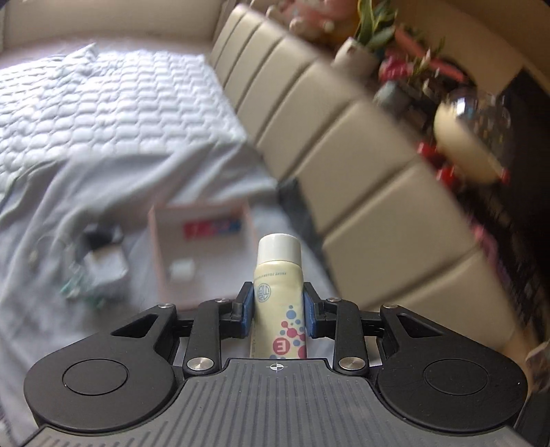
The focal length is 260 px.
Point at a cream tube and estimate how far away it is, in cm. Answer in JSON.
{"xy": [277, 336], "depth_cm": 11.2}
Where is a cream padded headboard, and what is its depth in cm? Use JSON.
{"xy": [399, 242], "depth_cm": 41.2}
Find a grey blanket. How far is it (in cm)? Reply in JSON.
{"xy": [58, 197], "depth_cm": 38.1}
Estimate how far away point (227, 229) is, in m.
0.54
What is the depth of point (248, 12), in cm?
79.8
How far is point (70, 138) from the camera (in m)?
0.49
